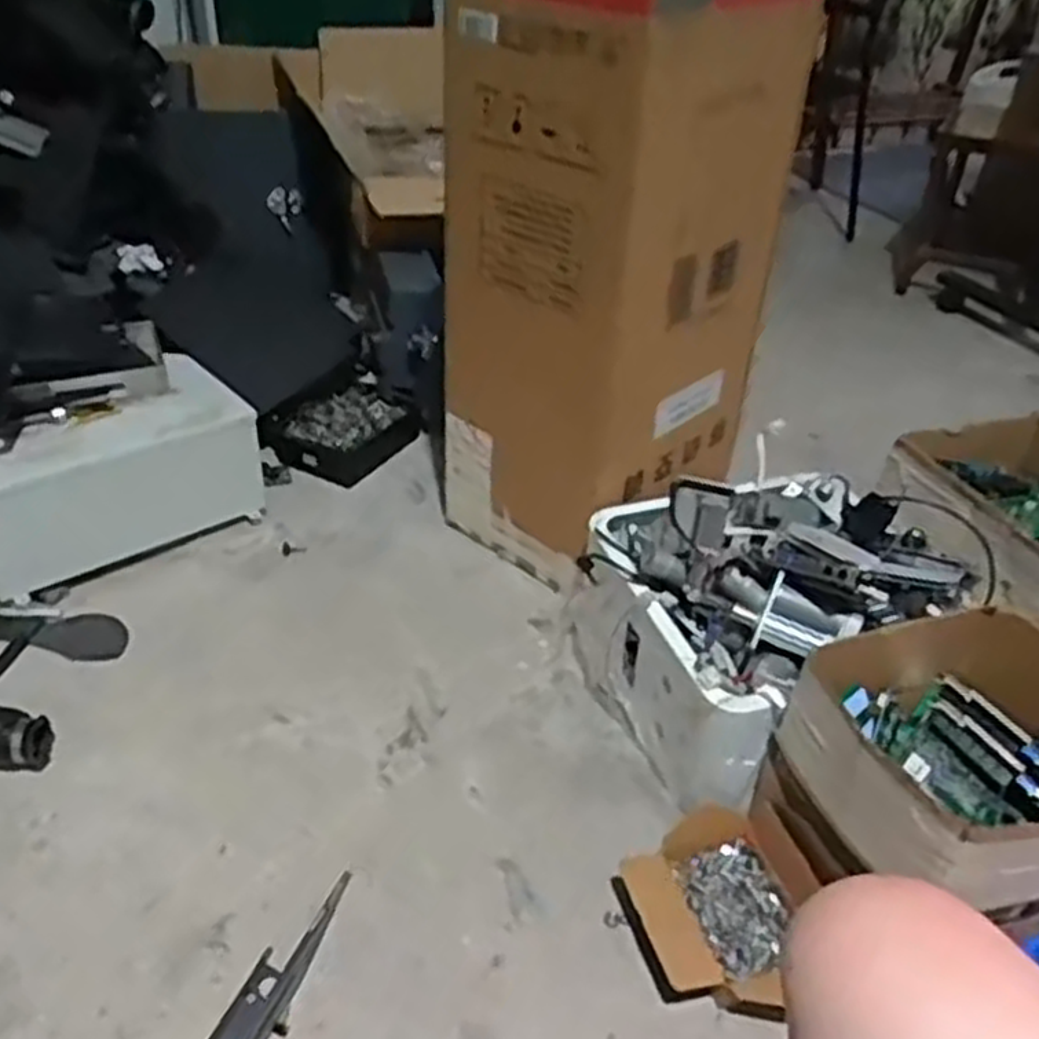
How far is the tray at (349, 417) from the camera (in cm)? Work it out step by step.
Opposite edges: (286, 468), (394, 396)
Actual size ≈ 23.2 cm
Size in pixels = √((394 - 286)² + (468 - 396)²) = 130 px
Focal length ≈ 970 px
Distance from the camera = focal length · actual size / size in pixels = 970 · 23.2 / 130 = 173.1 cm
